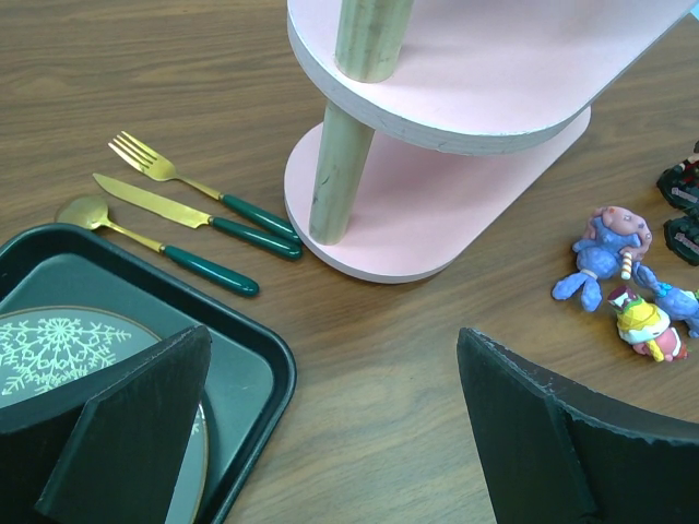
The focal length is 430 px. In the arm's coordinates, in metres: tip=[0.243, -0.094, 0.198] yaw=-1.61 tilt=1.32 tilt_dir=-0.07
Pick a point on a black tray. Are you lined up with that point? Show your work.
Black tray: pixel (57, 264)
Spot straight below the gripper: (309, 414)
Error right in the image ≈ -0.202 m
Error up in the image ≈ 0.106 m
Image right, in the arm's axes = (cos(yaw), sin(yaw)) = (cos(-1.61), sin(-1.61)) = (-0.039, -0.999)
Image up, in the arm's axes = (-sin(yaw), cos(yaw)) = (0.999, -0.039)
Move = error right * image right + error up * image up = -0.202 * (-0.039, -0.999) + 0.106 * (0.999, -0.039) = (0.114, 0.198) m
New position = tip + move = (0.243, -0.094) + (0.114, 0.198) = (0.357, 0.104) m
Distance to move = sqrt(0.114^2 + 0.198^2) = 0.228 m
Lined up (within 0.02 m)? 0.228 >= 0.02, so no
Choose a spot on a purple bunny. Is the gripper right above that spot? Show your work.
Purple bunny: pixel (678, 302)
Spot straight below the gripper: (309, 414)
Error right in the image ≈ 0.323 m
Error up in the image ≈ 0.095 m
Image right, in the arm's axes = (cos(yaw), sin(yaw)) = (cos(-1.61), sin(-1.61)) = (-0.039, -0.999)
Image up, in the arm's axes = (-sin(yaw), cos(yaw)) = (0.999, -0.039)
Move = error right * image right + error up * image up = 0.323 * (-0.039, -0.999) + 0.095 * (0.999, -0.039) = (0.082, -0.326) m
New position = tip + move = (0.243, -0.094) + (0.082, -0.326) = (0.325, -0.420) m
Distance to move = sqrt(0.082^2 + (-0.326)^2) = 0.336 m
Lined up (within 0.02 m)? 0.336 >= 0.02, so no
